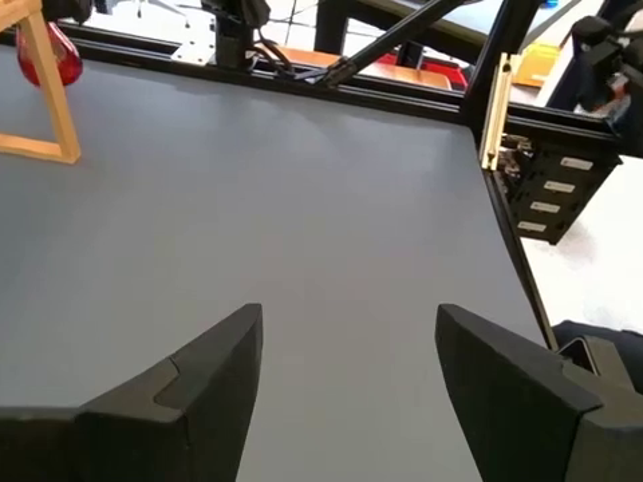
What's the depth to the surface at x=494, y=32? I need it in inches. 22 in.
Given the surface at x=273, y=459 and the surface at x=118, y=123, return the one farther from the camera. The surface at x=118, y=123.
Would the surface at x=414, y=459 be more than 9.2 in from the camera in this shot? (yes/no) Yes.
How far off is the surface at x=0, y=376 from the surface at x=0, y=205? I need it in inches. 7 in.
